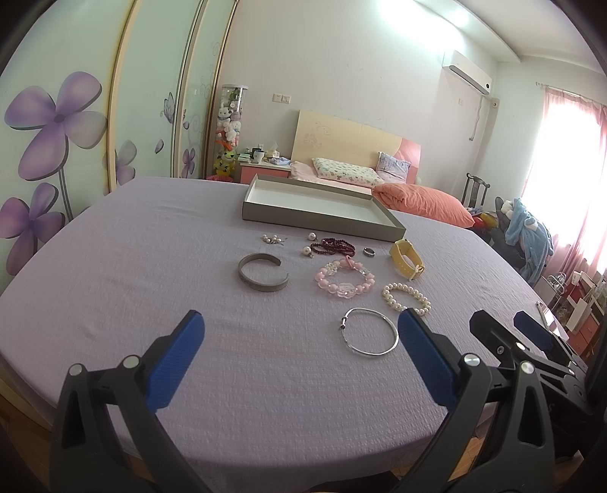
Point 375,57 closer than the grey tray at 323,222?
nope
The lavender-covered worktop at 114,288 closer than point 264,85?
yep
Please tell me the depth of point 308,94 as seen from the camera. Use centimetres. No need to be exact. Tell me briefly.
Measured from the camera, point 308,94 is 199 cm away.
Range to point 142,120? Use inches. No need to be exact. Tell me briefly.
The camera sees point 142,120 at a depth of 33 in.
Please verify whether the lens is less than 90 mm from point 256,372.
nope
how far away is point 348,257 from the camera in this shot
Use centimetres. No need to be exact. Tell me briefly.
Looking through the camera, point 348,257 is about 35 cm away.
